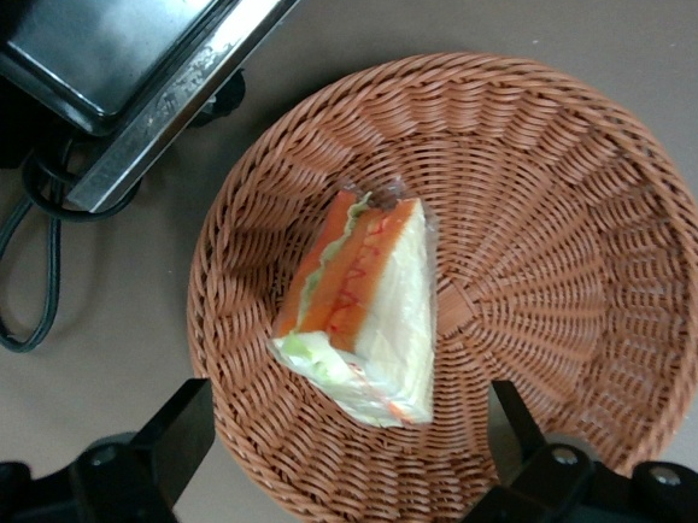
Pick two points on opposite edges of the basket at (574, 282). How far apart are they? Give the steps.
Physical span ≈ 28.8 cm
Edge pixels: (191, 356), (697, 214)
Span in the image = √((697 − 191)² + (356 − 214)²) = 526 px
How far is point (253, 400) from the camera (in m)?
0.278
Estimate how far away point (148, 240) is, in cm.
30.0
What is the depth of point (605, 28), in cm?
29.1
